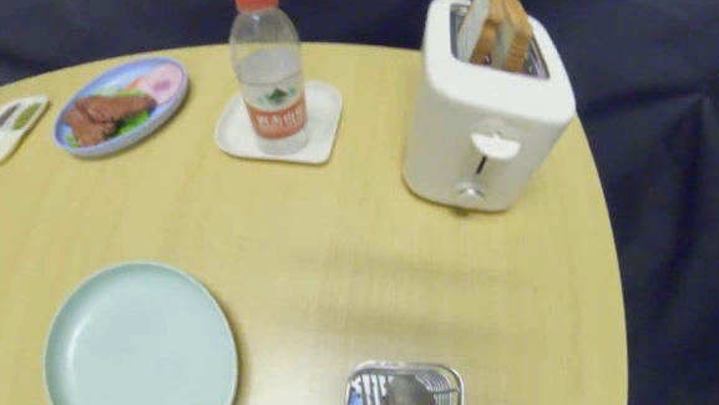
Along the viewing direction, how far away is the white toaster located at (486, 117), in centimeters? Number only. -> 28.6
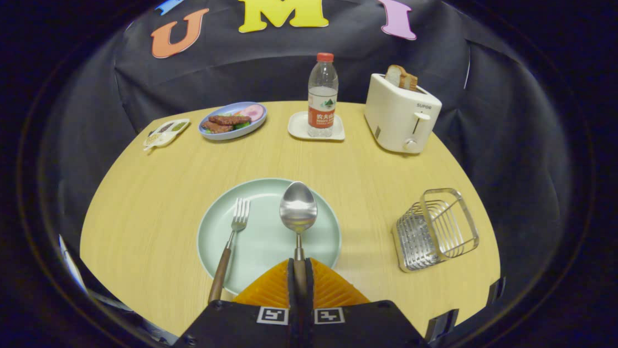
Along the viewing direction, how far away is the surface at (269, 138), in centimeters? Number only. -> 43.5
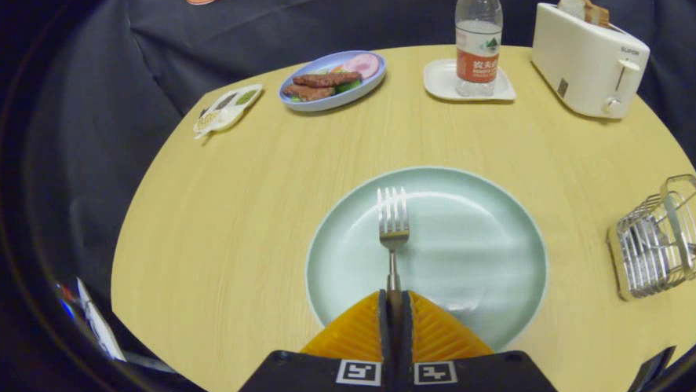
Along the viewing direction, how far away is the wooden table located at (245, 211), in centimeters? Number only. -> 32.1
